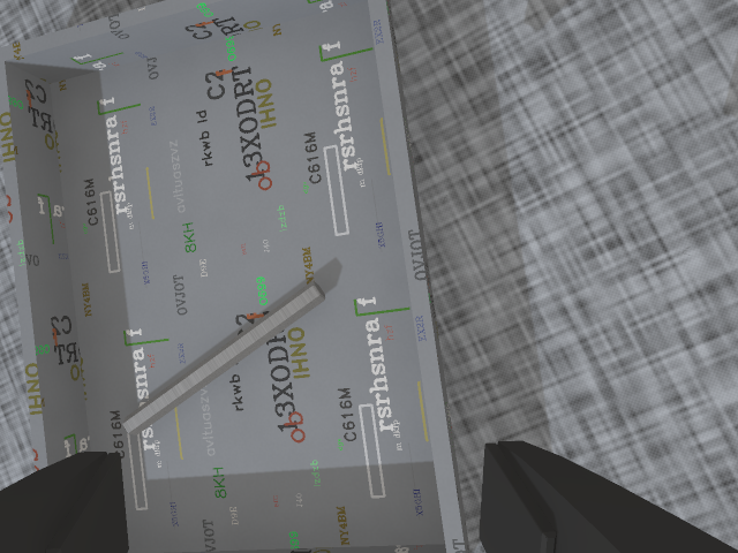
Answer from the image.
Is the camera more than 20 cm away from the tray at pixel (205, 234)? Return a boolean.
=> False
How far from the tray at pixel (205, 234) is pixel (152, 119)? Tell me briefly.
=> I'd say 4.1 cm.
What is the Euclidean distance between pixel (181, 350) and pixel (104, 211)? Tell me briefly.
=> About 5.2 cm.
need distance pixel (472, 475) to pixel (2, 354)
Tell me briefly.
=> It comes to 15.8 cm.
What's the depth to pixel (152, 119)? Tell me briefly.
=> The camera is 16.8 cm from pixel (152, 119).
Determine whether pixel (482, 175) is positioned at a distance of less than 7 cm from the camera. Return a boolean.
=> False
